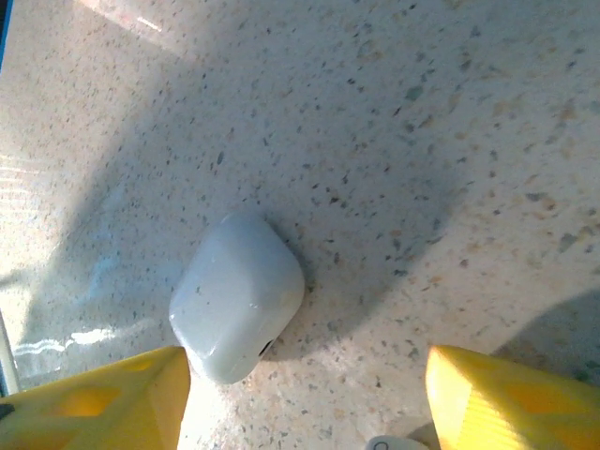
Prompt: Camera distance of the point at (213, 65)?
Response: 0.16 m

Prompt: Which is more close to camera, the point at (402, 397) or the point at (204, 150)?
Response: The point at (402, 397)

Prompt: is the point at (513, 155) more distant from the lens than the point at (197, 189)
Response: No

Prompt: Say the depth of the point at (141, 109).
Response: 0.20 m

